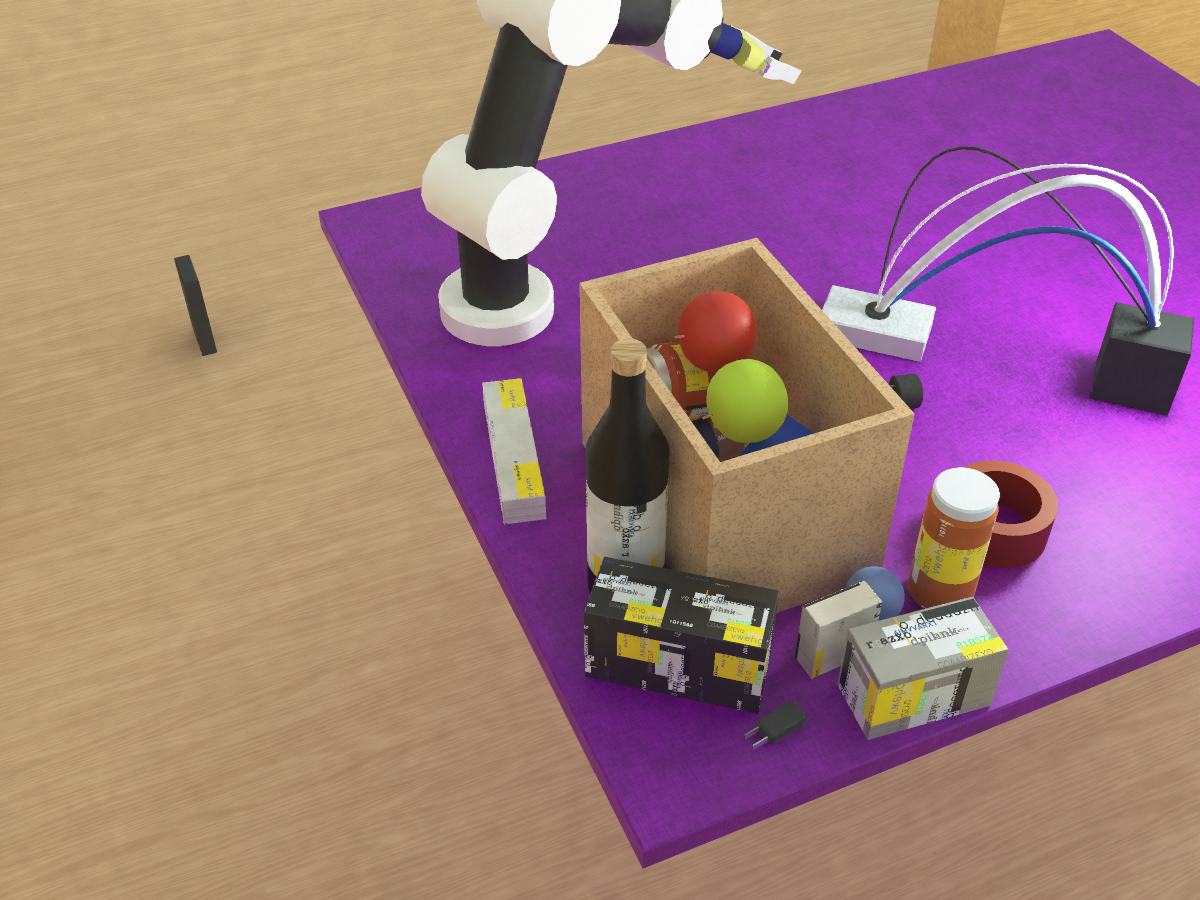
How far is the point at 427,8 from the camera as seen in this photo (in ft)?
14.30

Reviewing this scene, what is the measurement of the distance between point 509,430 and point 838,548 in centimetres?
38.6

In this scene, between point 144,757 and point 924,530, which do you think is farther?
point 144,757

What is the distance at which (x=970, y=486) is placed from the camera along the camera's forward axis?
1.23 meters

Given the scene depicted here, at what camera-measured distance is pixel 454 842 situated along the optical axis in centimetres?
215.7

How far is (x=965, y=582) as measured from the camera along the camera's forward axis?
127.0 centimetres

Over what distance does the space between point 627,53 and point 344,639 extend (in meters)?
2.36

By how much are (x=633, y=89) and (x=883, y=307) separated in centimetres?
254.5

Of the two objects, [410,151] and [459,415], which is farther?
[410,151]

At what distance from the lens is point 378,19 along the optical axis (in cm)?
430.2

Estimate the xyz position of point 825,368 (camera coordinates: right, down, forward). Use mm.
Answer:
(220, -79, 1301)

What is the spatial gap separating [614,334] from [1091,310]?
2.332 feet

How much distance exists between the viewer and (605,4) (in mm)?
1438

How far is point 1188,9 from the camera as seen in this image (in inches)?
116.78

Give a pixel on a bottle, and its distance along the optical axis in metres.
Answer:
[626, 471], 1.180 metres

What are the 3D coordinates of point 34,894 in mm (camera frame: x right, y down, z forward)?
(-886, 697, 2094)

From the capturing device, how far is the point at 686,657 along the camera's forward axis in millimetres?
1193
